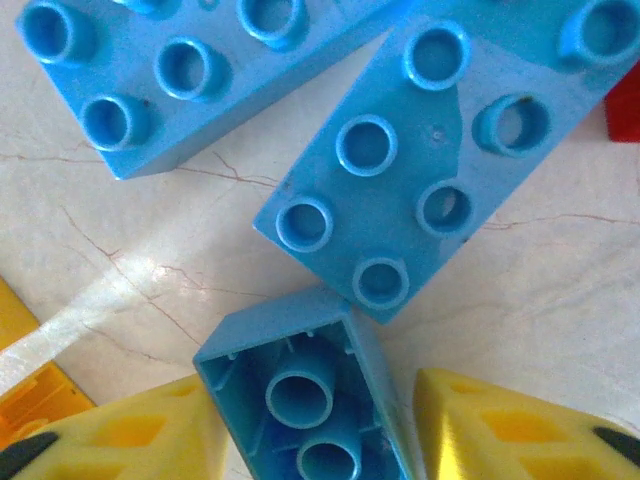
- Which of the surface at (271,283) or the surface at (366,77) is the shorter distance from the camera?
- the surface at (366,77)
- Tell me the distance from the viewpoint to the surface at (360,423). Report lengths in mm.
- 83 millimetres
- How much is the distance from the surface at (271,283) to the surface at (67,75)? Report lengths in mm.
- 57 millimetres
